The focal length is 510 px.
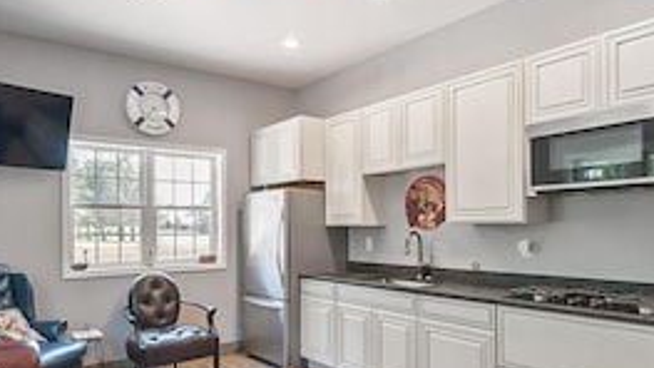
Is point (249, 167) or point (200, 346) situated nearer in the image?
point (200, 346)

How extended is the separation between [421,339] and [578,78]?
6.07ft

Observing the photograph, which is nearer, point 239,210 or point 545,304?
point 545,304

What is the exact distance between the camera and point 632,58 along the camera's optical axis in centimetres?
282

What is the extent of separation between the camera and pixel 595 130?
2948 millimetres

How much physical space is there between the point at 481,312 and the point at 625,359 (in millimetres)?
822

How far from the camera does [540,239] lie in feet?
11.3

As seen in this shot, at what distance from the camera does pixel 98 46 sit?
4425mm

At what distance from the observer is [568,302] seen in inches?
112

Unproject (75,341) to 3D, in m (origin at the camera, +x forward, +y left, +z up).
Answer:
(3.38, 1.79, -1.14)

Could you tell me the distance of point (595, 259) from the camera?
3.16m

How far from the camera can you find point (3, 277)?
3634 millimetres

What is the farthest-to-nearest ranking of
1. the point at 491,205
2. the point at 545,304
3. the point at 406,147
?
the point at 406,147
the point at 491,205
the point at 545,304

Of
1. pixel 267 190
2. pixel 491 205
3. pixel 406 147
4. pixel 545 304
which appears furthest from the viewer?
pixel 267 190

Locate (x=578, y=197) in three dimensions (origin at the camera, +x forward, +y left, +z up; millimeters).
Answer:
(3277, -1566, -127)

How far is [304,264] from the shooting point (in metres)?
4.56

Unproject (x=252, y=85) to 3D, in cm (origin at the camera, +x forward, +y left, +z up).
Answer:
(549, 81, 96)

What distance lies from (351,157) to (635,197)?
2202mm

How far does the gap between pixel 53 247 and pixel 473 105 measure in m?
3.52

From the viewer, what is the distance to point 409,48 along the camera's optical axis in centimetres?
457

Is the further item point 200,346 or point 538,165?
point 200,346

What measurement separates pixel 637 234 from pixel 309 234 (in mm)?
2566

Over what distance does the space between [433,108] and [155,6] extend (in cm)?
211
